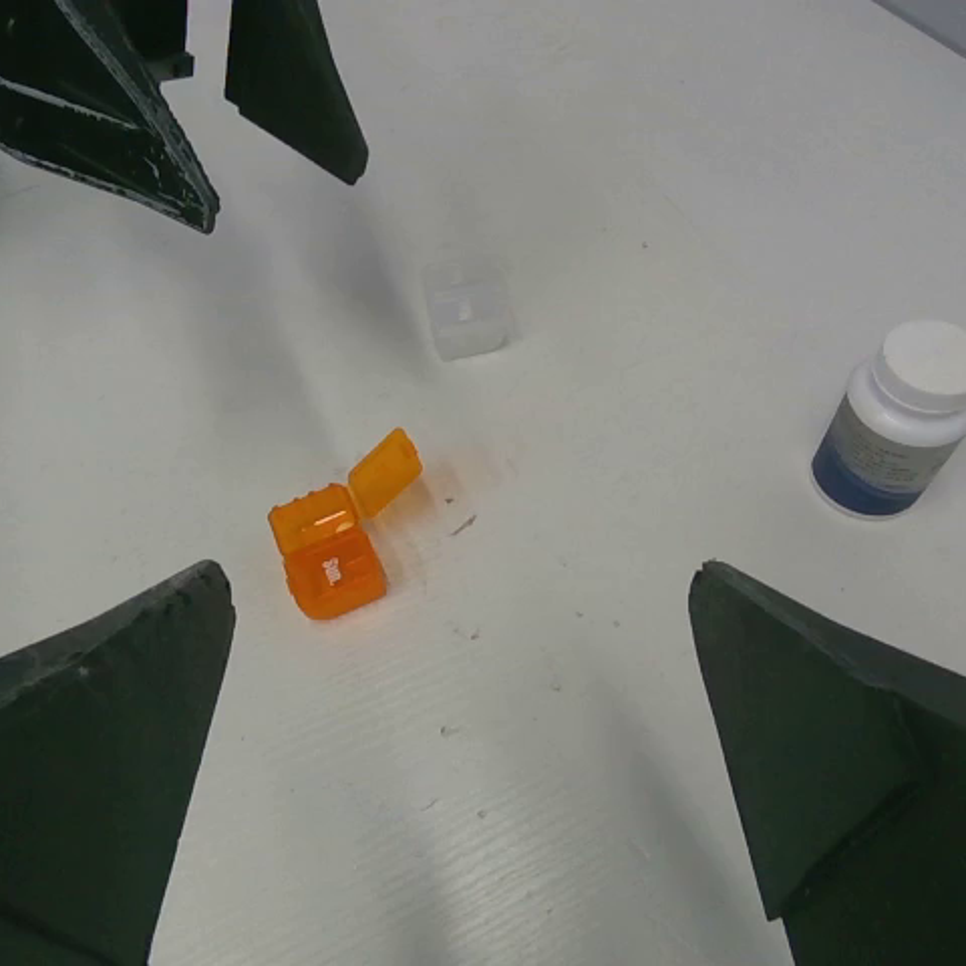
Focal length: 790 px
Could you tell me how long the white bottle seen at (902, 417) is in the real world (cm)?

9.1 cm

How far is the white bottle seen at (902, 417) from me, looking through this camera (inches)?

12.1 in

